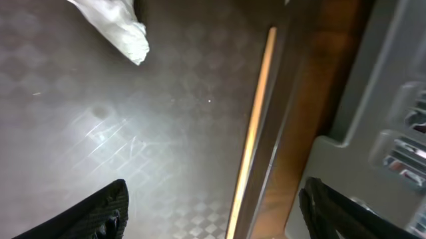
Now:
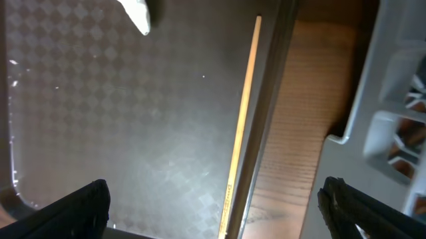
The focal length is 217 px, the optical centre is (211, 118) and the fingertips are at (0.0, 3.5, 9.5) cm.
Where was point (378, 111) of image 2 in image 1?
[386, 130]
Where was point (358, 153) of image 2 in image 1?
[361, 159]
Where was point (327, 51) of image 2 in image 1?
[326, 60]
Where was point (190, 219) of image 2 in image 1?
out of view
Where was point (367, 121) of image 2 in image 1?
[372, 135]
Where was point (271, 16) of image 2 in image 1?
[285, 27]
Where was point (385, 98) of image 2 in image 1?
[392, 119]
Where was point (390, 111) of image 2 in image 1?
[396, 130]
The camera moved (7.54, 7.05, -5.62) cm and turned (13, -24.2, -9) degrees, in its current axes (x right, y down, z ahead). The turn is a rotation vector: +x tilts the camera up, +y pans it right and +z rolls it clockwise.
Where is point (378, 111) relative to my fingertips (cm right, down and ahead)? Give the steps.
Match in image 1: (386, 130)
Lens distortion: small
Corrected for the turn = (386, 130) rotated by (-13, 24.2, 9) degrees = (657, 274)
Parallax in x = 657 - 378 = 279 px
Pixels from centre = 657 - 211 = 446 px
Depth = (focal length × move right - pixels from centre × move ahead) / parallax = (217 × 7.54 - 446 × (-5.62)) / 279 = (1636.18 - (-2506.52)) / 279 = 4142.7 / 279 = 14.8 cm
Right of the camera ≈ 11.6 cm
Down from the camera ≈ -0.5 cm
From the fingertips = (right, down, depth) - fingertips = (11.6, -0.5, 14.8) - (0.0, 3.5, 9.5) = (11.6, -4.0, 5.3) cm
If I closed now, would that point be between the fingertips? no
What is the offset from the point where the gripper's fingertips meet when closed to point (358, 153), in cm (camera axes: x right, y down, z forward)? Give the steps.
Match in image 1: (361, 159)
Lens distortion: small
Corrected for the turn = (361, 159) rotated by (-13, 24.2, 9) degrees = (587, 313)
Parallax in x = 587 - 358 = 229 px
Pixels from centre = 587 - 211 = 376 px
Depth = (focal length × move right - pixels from centre × move ahead) / parallax = (217 × 7.54 - 376 × (-5.62)) / 229 = (1636.18 - (-2113.12)) / 229 = 3749.3 / 229 = 16.4 cm
Right of the camera ≈ 11.3 cm
Down from the camera ≈ 2.7 cm
From the fingertips = (right, down, depth) - fingertips = (11.3, 2.7, 16.4) - (0.0, 3.5, 9.5) = (11.3, -0.8, 6.9) cm
If I closed now, would that point be between the fingertips? no
